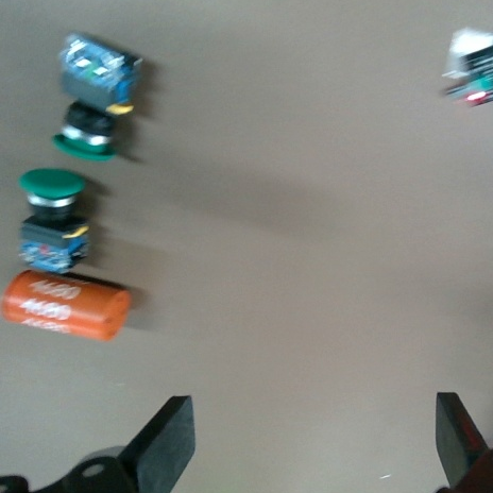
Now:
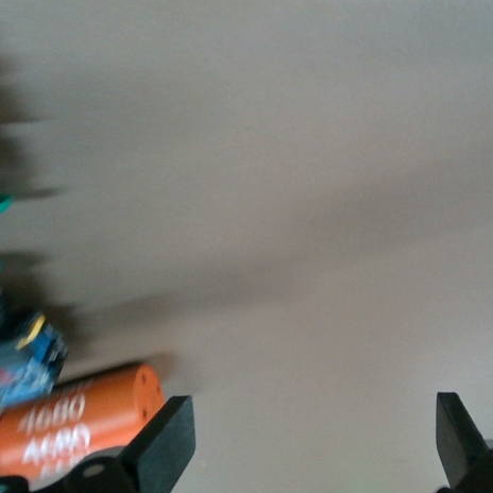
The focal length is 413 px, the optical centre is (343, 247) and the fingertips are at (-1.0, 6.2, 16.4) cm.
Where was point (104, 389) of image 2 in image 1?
[93, 291]
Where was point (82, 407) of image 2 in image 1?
[74, 294]
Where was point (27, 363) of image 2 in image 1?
[61, 249]
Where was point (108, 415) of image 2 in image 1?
[85, 308]
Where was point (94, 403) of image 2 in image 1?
[81, 295]
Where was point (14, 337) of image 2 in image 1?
[64, 230]
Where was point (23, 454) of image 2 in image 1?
[23, 302]
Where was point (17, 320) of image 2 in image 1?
[72, 221]
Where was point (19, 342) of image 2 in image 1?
[65, 234]
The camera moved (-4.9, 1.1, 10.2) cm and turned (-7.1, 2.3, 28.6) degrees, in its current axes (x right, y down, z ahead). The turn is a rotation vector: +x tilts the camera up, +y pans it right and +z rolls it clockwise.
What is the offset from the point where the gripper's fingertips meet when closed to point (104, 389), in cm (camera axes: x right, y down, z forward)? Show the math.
Match in image 1: (93, 291)
Lens distortion: small
Without the rotation = (93, 291) rotated by (7.1, -2.3, -28.6) degrees = (116, 360)
Disparity in y = 360 - 389 = -29 px
Pixels from centre = 360 - 247 = 113 px
Depth = (focal length · move down - pixels from centre · move ahead) / disparity = (413 · 1.1 - 113 · 10.2) / (-29) = (454.3 - 1152.6) / (-29) = -698.3 / (-29) = 24.1 cm
Right of the camera = (x - centre x) · depth / focal length = (104 - 343) · 24.1 / 413 = -13.9 cm
Down from the camera = (y - centre y) · depth / focal length = (389 - 247) · 24.1 / 413 = 8.3 cm
From the fingertips = (right, down, depth) - fingertips = (-13.9, 8.3, 24.1) - (-1.0, 6.2, 16.4) = (-12.9, 2.1, 7.7) cm
Would closing now pinch that exact spot? no
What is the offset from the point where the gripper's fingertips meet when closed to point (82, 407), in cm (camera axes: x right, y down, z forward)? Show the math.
Match in image 1: (74, 294)
Lens distortion: small
Without the rotation = (74, 294) rotated by (7.1, -2.3, -28.6) degrees = (101, 372)
Disparity in y = 372 - 407 = -35 px
Pixels from centre = 372 - 247 = 125 px
Depth = (focal length · move down - pixels from centre · move ahead) / disparity = (413 · 1.1 - 125 · 10.2) / (-35) = (454.3 - 1275) / (-35) = -820.7 / (-35) = 23.4 cm
Right of the camera ≈ -15.0 cm
Down from the camera ≈ 9.1 cm
From the fingertips = (right, down, depth) - fingertips = (-15.0, 9.1, 23.4) - (-1.0, 6.2, 16.4) = (-14.0, 2.9, 7.0) cm
Would closing now pinch that exact spot? no
